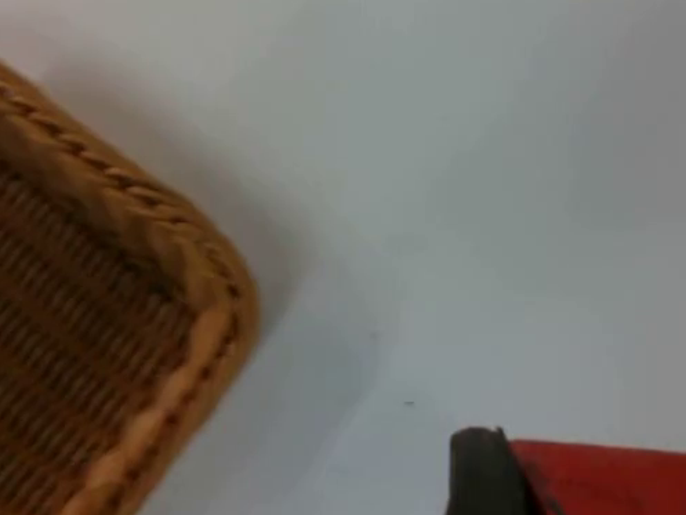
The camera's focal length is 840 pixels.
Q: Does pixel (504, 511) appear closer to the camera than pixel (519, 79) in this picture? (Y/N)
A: Y
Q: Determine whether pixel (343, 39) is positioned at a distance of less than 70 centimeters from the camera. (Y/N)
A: Y
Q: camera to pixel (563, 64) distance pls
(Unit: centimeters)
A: 36.9 centimeters
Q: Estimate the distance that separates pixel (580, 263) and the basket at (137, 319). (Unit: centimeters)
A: 19.2 centimeters
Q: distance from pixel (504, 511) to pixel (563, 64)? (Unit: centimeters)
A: 31.3 centimeters
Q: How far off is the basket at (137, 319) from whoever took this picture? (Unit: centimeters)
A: 36.7 centimeters
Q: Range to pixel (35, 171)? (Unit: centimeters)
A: 37.5 centimeters
